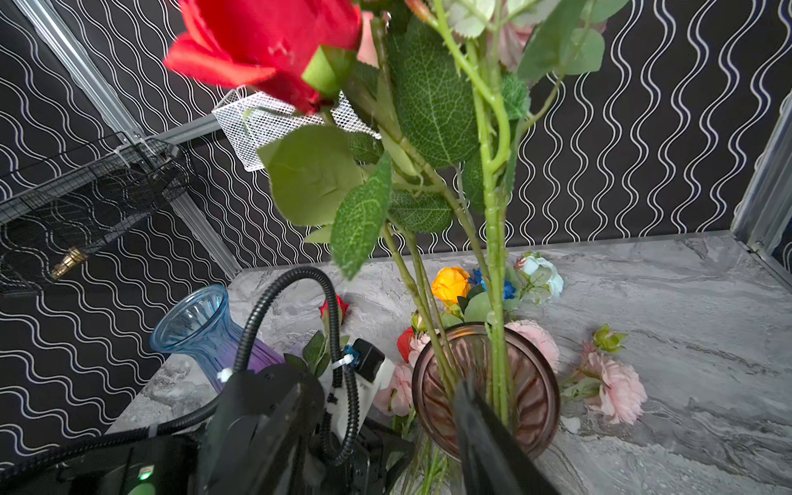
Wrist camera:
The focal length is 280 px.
Question: A pointer held at the brown vase should indicate the red rose at [248, 42]. Which way in the image does it aim horizontally, left or right?
(A) right (B) left
Answer: (B) left

Question: Suppose a robot drags the red rose at [248, 42] a little to the left. Relative to the image, is that away from the centre or toward the centre?
(A) away from the centre (B) toward the centre
Answer: (A) away from the centre

Question: A robot ignoring depth compares the image sizes of the red rose at [248, 42] and the pink bloom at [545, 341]. Would it underestimate or overestimate the true size of the pink bloom relative to the red rose at [248, 42]?
(A) underestimate (B) overestimate
Answer: (A) underestimate

Question: Suppose the wrist-camera picture is spun 180 degrees. Of the red rose at [248, 42] or the brown vase, which ends up closer to the image's bottom?
(A) the red rose (B) the brown vase
Answer: (A) the red rose

